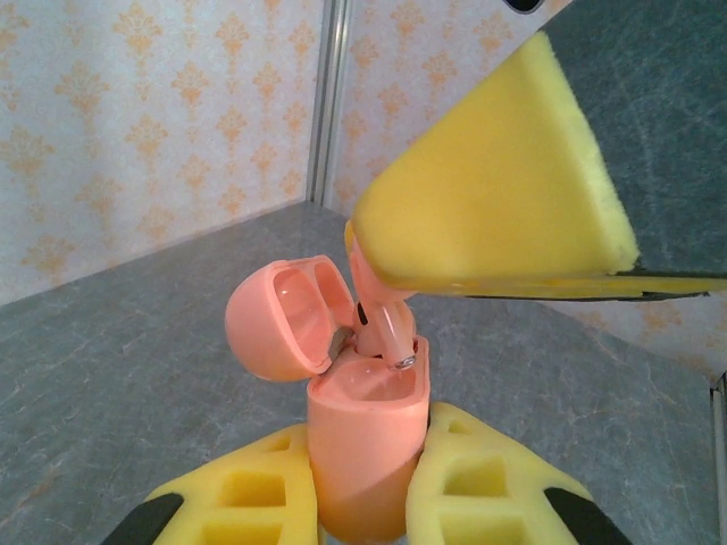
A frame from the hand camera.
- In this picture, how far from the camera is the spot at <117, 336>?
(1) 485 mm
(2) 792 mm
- 1
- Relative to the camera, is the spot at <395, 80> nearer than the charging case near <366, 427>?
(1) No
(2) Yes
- 1
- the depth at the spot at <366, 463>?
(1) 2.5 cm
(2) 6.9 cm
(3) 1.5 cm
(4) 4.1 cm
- 2
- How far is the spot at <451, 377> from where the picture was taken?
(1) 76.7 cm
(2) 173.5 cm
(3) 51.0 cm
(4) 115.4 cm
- 3
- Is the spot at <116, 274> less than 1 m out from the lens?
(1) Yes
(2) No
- 1
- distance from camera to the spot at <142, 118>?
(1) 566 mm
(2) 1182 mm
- 1
